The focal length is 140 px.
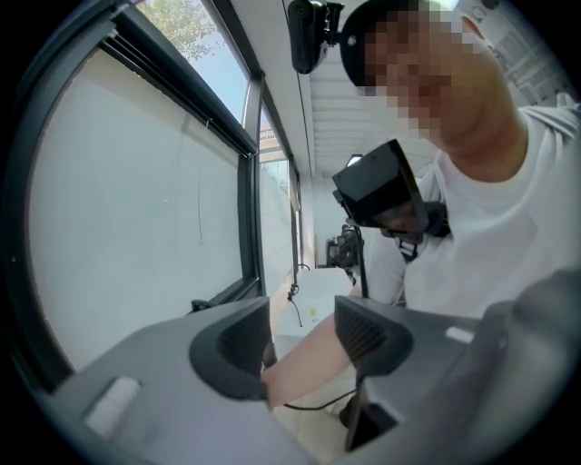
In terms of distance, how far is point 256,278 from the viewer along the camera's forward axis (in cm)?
66.6

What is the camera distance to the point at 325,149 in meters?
2.20

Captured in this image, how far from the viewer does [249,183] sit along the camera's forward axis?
645 millimetres

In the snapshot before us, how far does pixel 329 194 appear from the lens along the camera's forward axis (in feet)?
10.16

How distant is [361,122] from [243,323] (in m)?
2.29

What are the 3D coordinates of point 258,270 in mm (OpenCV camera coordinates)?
(-181, 220, 700)

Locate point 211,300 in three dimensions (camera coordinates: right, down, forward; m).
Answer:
(-0.298, 0.262, 0.426)

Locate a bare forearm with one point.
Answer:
[312,366]

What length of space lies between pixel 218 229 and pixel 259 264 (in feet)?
0.95

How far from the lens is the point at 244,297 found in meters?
0.54

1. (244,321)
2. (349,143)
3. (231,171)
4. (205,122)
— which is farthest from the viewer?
(349,143)

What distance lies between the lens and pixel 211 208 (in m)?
0.49

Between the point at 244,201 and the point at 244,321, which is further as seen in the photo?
the point at 244,201

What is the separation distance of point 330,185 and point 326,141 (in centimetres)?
125.8

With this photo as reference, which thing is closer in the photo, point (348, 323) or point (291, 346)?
point (348, 323)

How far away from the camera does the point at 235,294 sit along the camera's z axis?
50.0cm

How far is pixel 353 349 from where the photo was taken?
7.8cm

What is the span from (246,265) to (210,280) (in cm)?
22.1
